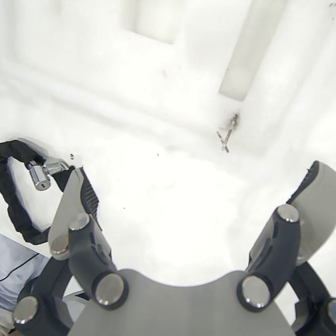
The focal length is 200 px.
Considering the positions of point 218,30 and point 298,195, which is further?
point 218,30

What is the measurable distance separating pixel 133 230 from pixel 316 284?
0.282 m

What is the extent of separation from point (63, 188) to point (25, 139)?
0.099 metres

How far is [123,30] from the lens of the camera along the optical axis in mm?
160

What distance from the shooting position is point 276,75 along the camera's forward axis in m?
0.137

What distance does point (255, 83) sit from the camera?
0.472ft

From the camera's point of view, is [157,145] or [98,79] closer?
[98,79]

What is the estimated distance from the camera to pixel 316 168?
0.087m

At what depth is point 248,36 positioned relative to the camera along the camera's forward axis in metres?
0.132

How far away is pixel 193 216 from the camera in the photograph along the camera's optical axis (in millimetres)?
268

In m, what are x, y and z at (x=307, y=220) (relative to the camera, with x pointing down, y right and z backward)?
(0.023, 0.060, -0.077)

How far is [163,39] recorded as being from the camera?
153mm

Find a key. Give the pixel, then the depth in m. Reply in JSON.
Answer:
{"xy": [226, 142], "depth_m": 0.181}

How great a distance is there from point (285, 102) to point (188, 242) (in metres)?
0.232

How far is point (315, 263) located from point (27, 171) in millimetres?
464

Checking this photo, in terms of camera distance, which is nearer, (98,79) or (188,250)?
(98,79)

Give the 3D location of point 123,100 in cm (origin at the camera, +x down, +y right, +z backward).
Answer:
(-6.3, -4.2, -18.2)

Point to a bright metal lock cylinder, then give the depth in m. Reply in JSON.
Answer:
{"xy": [40, 179], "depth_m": 0.277}

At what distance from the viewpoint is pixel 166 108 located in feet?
0.567
